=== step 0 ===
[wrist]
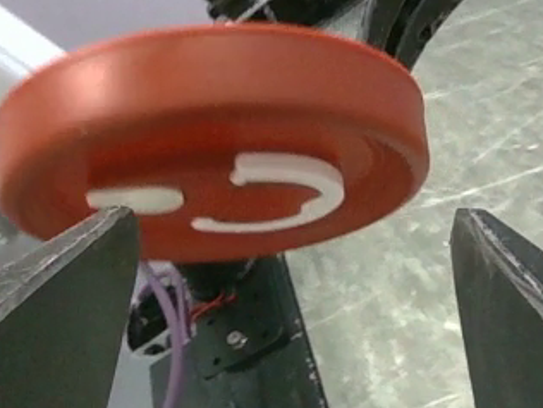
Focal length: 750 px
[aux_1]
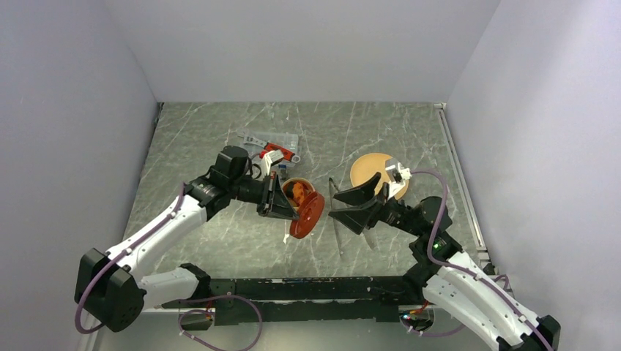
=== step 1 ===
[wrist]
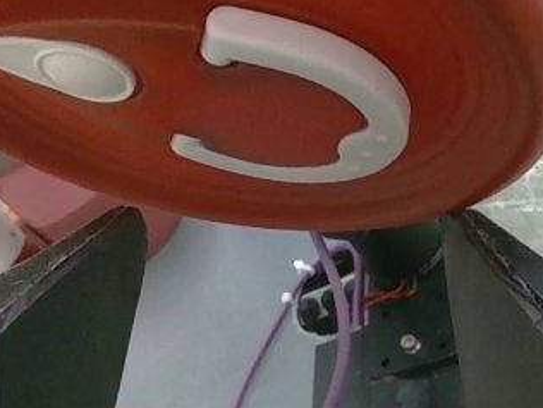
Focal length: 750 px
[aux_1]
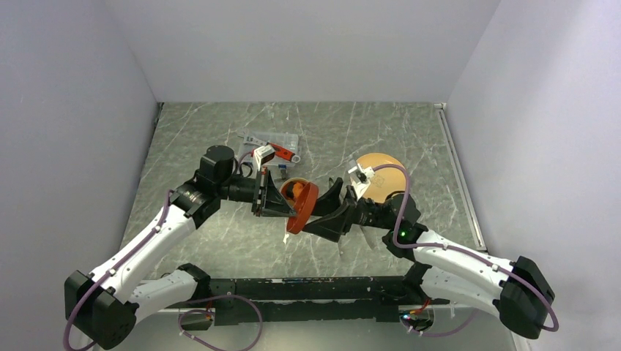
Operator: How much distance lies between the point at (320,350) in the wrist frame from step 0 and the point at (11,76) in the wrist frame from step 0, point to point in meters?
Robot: Estimated: 0.275 meters.
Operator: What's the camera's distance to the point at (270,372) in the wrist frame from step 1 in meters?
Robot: It's about 0.564 meters away.
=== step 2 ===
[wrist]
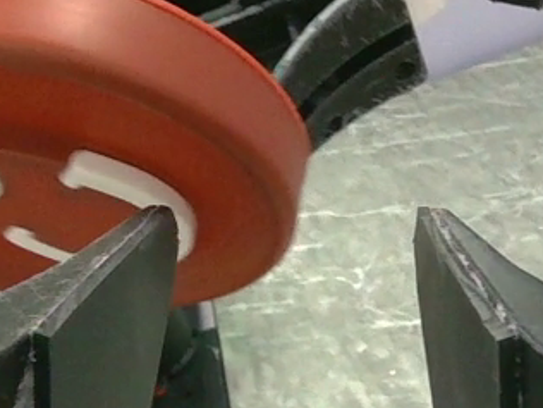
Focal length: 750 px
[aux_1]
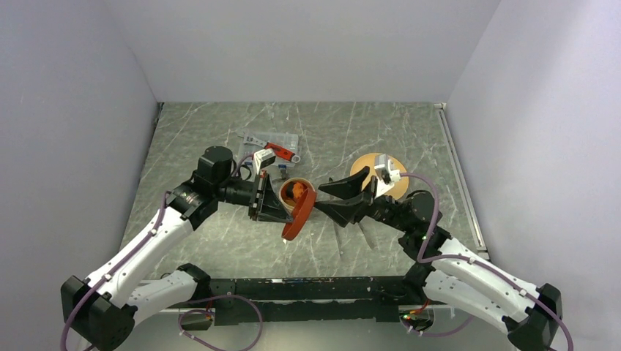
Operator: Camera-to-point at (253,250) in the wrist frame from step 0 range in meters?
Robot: The point at (253,250) in the wrist frame from step 0 sits about 0.243 meters away.
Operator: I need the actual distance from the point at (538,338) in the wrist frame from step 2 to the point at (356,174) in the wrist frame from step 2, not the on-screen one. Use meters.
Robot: It's about 0.651 meters.
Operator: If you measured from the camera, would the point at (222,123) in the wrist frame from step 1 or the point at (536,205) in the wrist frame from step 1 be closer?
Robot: The point at (222,123) in the wrist frame from step 1, by the look of it.
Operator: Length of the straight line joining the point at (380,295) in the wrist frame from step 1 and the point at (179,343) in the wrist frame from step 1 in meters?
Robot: It's about 0.201 meters.
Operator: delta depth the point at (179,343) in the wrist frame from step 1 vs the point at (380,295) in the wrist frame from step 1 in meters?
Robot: The point at (179,343) in the wrist frame from step 1 is farther by 0.116 meters.
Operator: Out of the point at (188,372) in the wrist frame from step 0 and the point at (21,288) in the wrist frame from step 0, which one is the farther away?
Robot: Farther: the point at (188,372) in the wrist frame from step 0
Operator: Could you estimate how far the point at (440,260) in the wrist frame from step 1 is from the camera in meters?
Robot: 0.525 meters.
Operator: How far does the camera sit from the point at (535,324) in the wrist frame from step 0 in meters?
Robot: Maybe 0.091 meters.
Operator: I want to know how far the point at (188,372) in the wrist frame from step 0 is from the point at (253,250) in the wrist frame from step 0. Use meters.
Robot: My estimate is 0.353 meters.
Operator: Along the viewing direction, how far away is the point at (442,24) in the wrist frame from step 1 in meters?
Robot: Maybe 0.090 meters.
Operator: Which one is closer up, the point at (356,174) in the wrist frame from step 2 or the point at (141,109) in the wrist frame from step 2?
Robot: Closer: the point at (141,109) in the wrist frame from step 2
